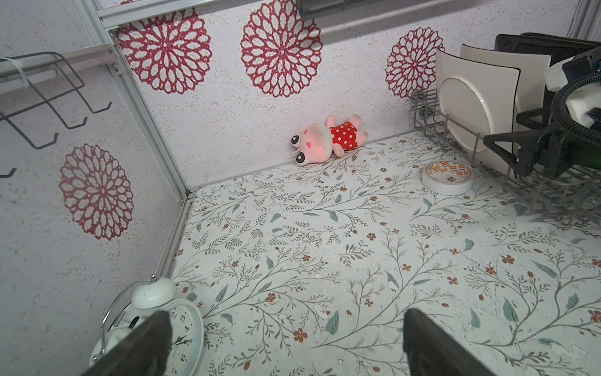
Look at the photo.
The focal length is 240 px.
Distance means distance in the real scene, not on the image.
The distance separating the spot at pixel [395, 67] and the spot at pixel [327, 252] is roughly 0.537 m.
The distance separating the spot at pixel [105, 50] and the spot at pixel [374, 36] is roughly 0.629 m.
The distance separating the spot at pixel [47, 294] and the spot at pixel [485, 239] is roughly 0.657 m.
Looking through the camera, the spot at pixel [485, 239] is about 0.421 m away.
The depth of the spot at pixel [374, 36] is 0.641 m.
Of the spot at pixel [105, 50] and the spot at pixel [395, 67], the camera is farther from the spot at pixel [395, 67].
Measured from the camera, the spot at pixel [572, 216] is 0.420 m away.
